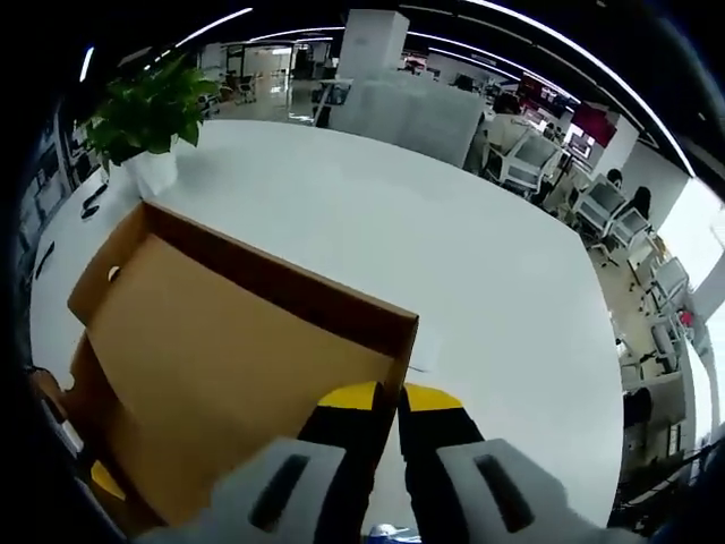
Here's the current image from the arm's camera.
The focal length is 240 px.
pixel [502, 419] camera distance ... 0.219 metres
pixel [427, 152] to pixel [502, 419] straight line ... 0.732 metres
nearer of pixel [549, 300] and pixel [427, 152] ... Pixel [549, 300]
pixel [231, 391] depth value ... 0.119 metres
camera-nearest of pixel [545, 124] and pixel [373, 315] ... Pixel [373, 315]
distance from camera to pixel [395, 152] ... 0.629 metres
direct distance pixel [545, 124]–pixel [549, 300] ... 2.930 metres
